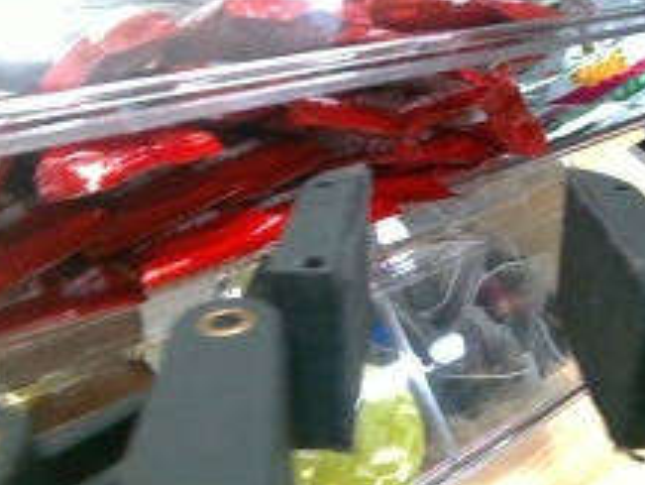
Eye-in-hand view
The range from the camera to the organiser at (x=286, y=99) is 11.7 centimeters.
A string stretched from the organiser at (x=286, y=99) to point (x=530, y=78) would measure 12.8 centimeters.
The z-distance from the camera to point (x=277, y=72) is 11.6 centimeters.
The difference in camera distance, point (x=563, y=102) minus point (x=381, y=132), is 8.4 centimeters.
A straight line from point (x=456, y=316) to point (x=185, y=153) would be 20.0 centimeters long.
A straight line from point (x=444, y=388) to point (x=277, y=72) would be 19.2 centimeters long.
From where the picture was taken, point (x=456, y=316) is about 28.9 centimeters away.
